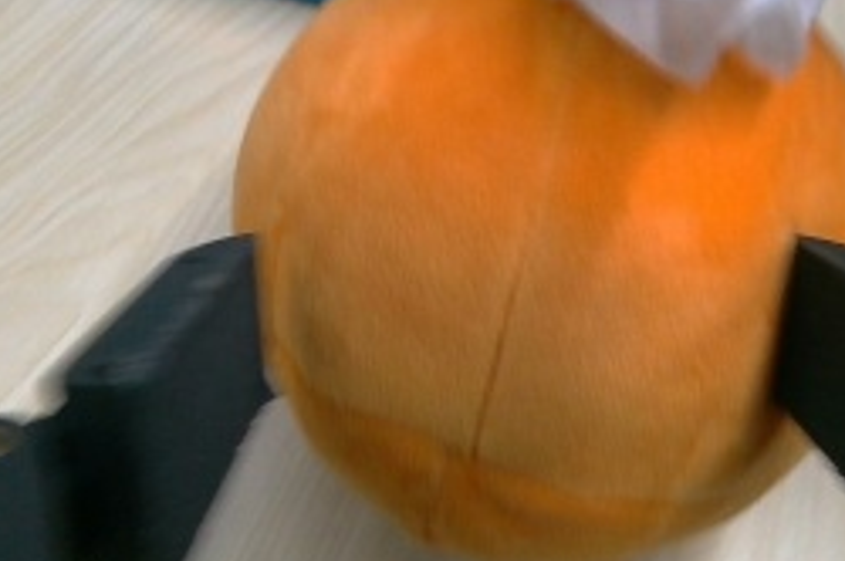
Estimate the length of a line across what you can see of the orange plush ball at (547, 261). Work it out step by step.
Real span ≈ 6.7 cm
Opposite edges: (449, 550), (621, 45)
Span in pixels = √((621 - 449)² + (550 - 45)²) = 533 px
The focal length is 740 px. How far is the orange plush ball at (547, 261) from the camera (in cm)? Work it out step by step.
Depth = focal length · real span / span in pixels = 740 · 6.7 / 533 = 9.3 cm
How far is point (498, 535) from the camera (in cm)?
9.7
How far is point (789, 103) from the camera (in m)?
0.092
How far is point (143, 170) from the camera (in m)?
0.229
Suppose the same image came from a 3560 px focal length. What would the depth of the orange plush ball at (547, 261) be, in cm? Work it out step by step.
Depth = focal length · real span / span in pixels = 3560 · 6.7 / 533 = 44.8 cm
